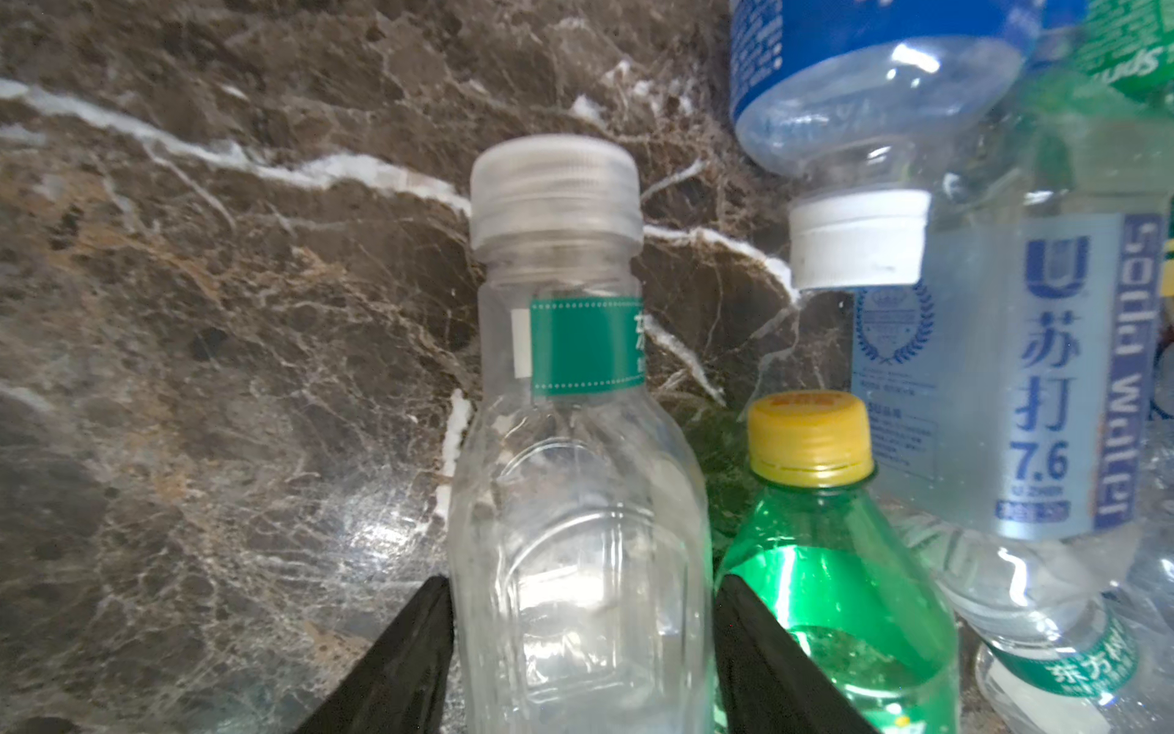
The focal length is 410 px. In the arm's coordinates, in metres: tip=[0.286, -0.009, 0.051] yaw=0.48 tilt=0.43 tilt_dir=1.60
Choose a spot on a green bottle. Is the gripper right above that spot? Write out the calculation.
Green bottle: pixel (817, 554)
Where the gripper would land: (552, 518)
Error right in the image ≈ 0.065 m
Error up in the image ≈ 0.003 m
Image right, in the arm's axes = (cos(yaw), sin(yaw)) = (cos(0.48), sin(0.48)) = (0.887, 0.462)
Image up, in the arm's axes = (-sin(yaw), cos(yaw)) = (-0.462, 0.887)
Move = error right × image right + error up × image up = 0.065 × (0.887, 0.462) + 0.003 × (-0.462, 0.887) = (0.056, 0.033) m
Goal = tip + move = (0.286, -0.009) + (0.056, 0.033) = (0.342, 0.024) m
Length of the move = √(0.056² + 0.033²) = 0.065 m
Lined up (within 0.02 m)? 0.065 ≥ 0.02, so no
